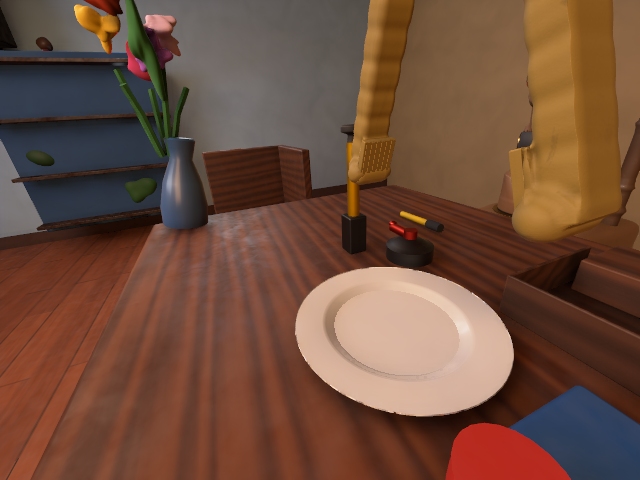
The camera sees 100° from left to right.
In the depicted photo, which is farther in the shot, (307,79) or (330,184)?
(330,184)

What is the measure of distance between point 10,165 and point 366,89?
3995 mm

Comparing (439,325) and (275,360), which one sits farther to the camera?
(439,325)

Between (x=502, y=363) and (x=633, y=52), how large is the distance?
2.666 metres

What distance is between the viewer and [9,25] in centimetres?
235.0

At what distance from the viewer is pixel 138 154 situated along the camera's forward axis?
2.657 m

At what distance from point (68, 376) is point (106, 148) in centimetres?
213.8

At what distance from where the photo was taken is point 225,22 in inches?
114.50

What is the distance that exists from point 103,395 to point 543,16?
1.484 feet

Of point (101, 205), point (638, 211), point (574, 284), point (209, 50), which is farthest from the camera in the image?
point (209, 50)

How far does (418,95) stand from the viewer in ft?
11.231

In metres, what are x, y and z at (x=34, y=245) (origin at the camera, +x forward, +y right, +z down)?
(2.918, -3.098, 0.060)

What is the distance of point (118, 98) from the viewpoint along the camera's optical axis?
96.59 inches

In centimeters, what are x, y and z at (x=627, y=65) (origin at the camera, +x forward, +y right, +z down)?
(175.2, 200.3, -113.7)

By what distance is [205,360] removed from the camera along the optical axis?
32.9 cm

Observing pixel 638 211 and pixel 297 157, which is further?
pixel 638 211

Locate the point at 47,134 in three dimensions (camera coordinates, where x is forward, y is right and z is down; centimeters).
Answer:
(235.8, -238.9, -92.5)

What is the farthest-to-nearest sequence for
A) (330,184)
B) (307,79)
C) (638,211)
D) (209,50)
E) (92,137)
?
(330,184)
(307,79)
(209,50)
(92,137)
(638,211)

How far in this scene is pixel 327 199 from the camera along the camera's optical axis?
97.0 centimetres

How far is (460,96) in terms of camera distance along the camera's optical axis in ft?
9.479

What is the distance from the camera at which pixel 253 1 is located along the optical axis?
2.937 meters

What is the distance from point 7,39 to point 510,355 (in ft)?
12.861

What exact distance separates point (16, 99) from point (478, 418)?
355.1 centimetres
